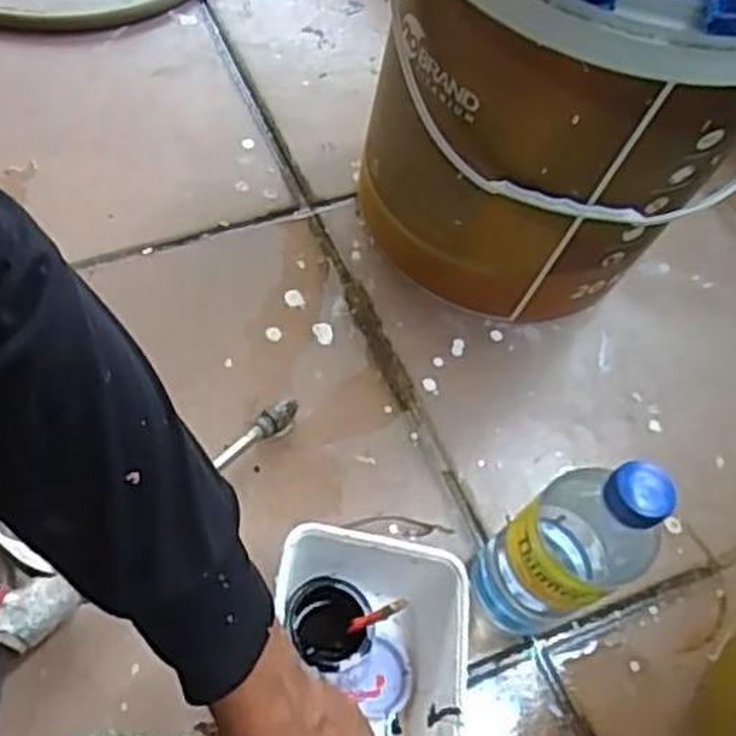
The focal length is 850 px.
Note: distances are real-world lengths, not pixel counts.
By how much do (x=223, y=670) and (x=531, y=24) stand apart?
0.385 m

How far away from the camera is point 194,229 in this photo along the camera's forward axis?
0.764 m

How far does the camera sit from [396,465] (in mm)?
699

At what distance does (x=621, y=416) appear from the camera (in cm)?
75.8

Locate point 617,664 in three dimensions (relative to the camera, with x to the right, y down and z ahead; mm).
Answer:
(167, 199, 666)

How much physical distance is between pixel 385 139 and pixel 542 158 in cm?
16.5

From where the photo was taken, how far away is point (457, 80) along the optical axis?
57.5 cm

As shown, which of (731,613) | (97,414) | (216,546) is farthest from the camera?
(731,613)

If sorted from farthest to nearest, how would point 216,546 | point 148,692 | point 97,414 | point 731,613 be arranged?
point 731,613 → point 148,692 → point 216,546 → point 97,414

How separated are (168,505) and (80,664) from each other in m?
0.287

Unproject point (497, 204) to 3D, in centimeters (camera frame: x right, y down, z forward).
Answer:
(9.3, -12.3, 63.8)

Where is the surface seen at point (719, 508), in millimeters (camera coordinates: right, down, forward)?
(265, 101, 733)

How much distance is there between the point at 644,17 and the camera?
1.527ft

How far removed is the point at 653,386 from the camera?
30.65 inches

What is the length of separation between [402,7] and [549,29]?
0.146 m

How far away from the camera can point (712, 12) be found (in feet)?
1.503

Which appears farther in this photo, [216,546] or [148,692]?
[148,692]

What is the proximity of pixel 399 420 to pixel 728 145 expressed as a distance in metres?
0.314

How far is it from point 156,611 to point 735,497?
0.525m

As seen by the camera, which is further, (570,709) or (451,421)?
(451,421)

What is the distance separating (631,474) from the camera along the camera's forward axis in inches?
19.34

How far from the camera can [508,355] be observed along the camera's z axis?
0.763m
